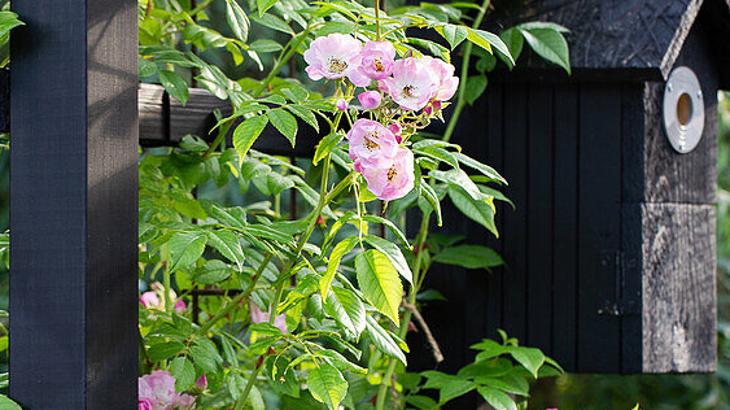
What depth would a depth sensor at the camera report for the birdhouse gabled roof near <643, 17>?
approximately 1.59 m

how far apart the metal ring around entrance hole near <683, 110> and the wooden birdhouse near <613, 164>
approximately 0.10 m

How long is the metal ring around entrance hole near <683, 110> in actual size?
approximately 0.06 m

